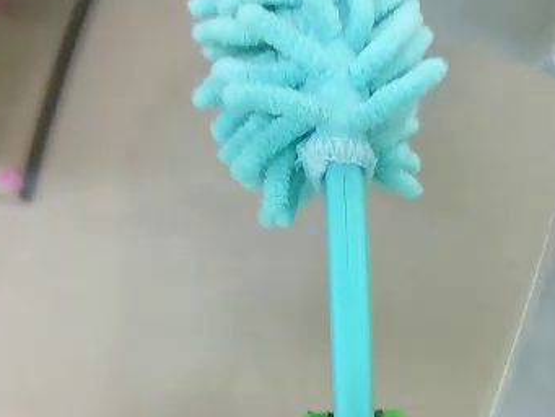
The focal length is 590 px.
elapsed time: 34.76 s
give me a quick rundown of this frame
A turquoise duster with a fluffy, finger-like microfiber head runs from the top of the frame down to the bottom edge, where bits of green show beside its handle. Behind it is a plain beige-grey surface. A dark rod-like thing with a pink spot near its end is at the upper left, and there's a greyish area along the right side.
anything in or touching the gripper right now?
Looks like the gripper, seen as green bits at the bottom edge, is holding a turquoise handle.
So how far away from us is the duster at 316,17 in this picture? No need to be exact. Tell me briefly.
From the lens, the duster at 316,17 is about 14 centimeters away.
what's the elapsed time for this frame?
34.76 s
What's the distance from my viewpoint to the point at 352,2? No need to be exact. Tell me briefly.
The point at 352,2 sits 14 centimeters from the camera.
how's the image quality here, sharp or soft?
It's a bit soft and low-res, with the background blurrier than the main object.
